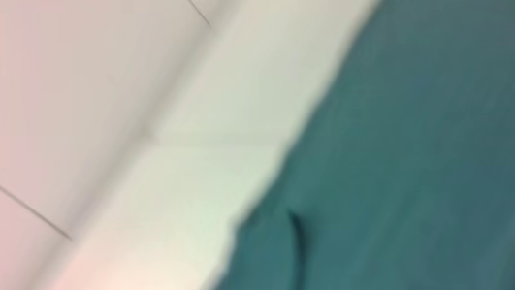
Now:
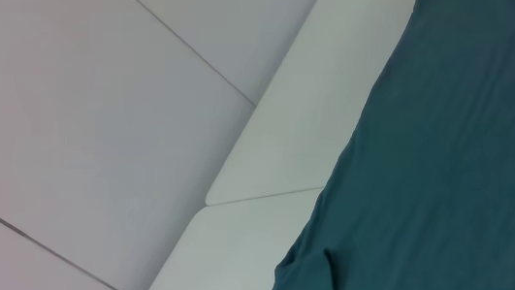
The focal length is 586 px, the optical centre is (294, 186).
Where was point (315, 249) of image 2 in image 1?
[279, 210]
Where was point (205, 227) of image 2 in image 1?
[151, 164]
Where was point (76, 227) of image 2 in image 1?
[4, 147]
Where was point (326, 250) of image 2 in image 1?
[291, 213]
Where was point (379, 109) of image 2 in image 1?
[361, 62]
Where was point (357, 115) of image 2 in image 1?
[334, 65]
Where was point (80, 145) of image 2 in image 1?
[16, 55]
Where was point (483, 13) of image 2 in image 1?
out of view
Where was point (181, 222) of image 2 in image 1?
[124, 153]
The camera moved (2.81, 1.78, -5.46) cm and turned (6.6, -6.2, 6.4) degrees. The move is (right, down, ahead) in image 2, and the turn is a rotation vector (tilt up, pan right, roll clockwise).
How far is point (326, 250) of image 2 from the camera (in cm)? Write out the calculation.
Match in image 1: (291, 213)
Lens distortion: small
With the camera's turn undone = (291, 213) rotated by (-6.6, 6.2, -6.4) degrees = (362, 278)
Parallax in x = 362 - 326 = 36 px
Pixels from centre = 362 - 294 = 68 px
Depth = (focal length * move right - pixels from centre * move ahead) / parallax = (586 * 2.81 - 68 * (-5.46)) / 36 = (1646.66 - (-371.28)) / 36 = 2017.94 / 36 = 56.1 cm
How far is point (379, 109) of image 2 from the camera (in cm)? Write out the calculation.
Match in image 1: (361, 62)
Lens distortion: small
With the camera's turn undone = (361, 62) rotated by (-6.6, 6.2, -6.4) degrees = (414, 119)
Parallax in x = 414 - 379 = 35 px
Pixels from centre = 414 - 294 = 120 px
Depth = (focal length * move right - pixels from centre * move ahead) / parallax = (586 * 2.81 - 120 * (-5.46)) / 35 = (1646.66 - (-655.2)) / 35 = 2301.86 / 35 = 65.8 cm
